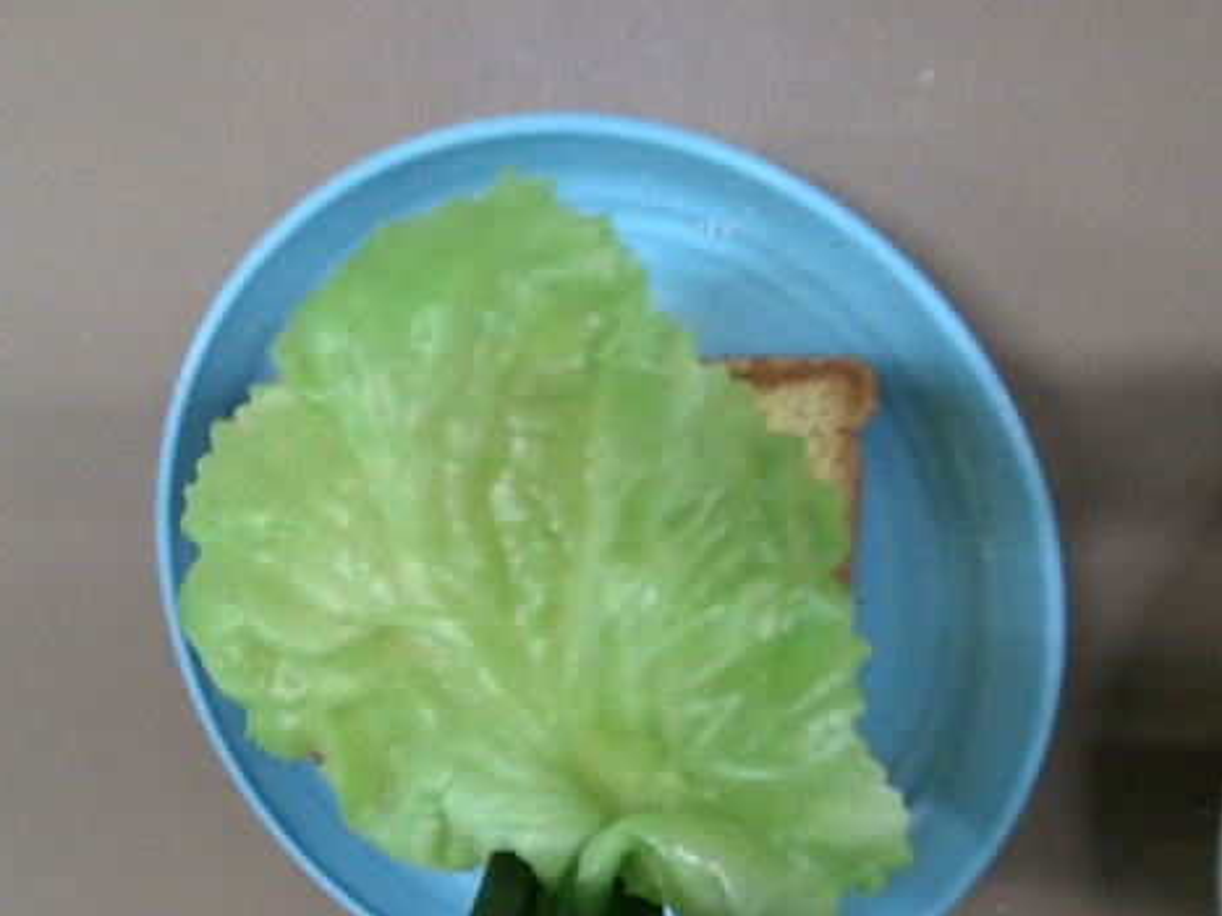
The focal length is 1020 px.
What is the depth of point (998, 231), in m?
0.200
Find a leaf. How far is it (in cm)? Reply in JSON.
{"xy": [524, 595], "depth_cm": 14.5}
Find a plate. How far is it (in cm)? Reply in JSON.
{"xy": [982, 621], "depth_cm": 19.7}
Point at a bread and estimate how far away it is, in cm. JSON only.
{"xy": [820, 414], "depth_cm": 19.5}
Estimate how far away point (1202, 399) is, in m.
0.196
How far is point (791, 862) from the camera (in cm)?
14.7
